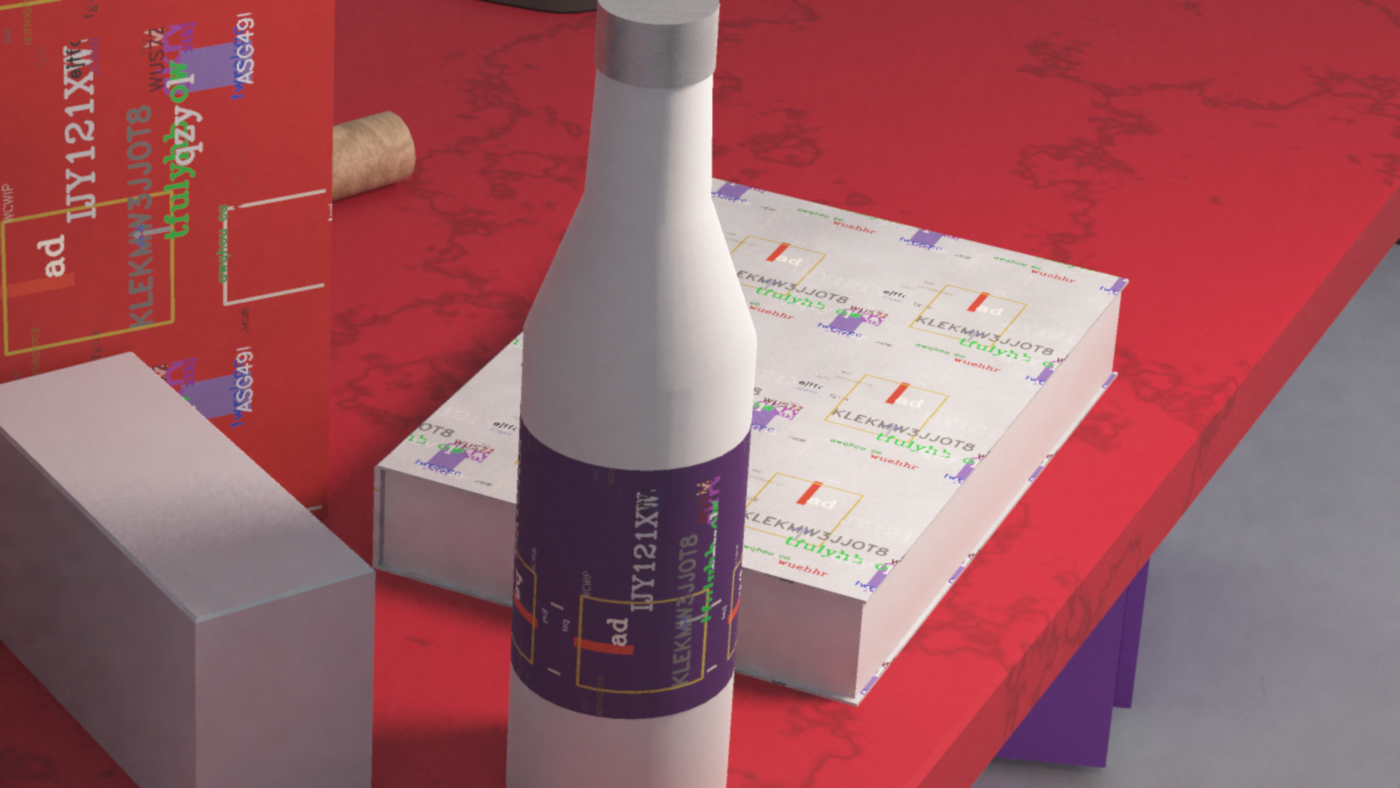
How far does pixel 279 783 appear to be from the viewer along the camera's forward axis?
1.091m

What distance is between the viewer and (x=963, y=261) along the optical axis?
4.375 feet

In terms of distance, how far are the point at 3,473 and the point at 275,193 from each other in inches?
4.46

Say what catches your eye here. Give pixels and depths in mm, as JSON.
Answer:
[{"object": "bottle", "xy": [634, 439], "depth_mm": 1037}]

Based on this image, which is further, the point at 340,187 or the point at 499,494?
the point at 340,187

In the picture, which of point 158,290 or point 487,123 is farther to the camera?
point 487,123

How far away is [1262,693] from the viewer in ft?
8.303

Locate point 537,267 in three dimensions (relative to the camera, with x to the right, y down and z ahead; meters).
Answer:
(-0.055, -0.043, 1.390)

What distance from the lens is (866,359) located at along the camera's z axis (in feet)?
4.169

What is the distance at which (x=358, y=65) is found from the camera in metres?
1.526

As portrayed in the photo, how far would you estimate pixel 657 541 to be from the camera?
3.453ft

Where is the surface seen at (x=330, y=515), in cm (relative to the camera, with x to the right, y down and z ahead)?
(-11.1, 3.7, 123.9)

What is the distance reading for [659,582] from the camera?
105.9cm

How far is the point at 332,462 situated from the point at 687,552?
23.7cm

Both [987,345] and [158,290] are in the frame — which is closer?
[158,290]

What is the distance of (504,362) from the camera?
125.6cm

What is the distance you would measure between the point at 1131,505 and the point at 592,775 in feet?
0.832

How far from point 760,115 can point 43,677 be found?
1.485 ft
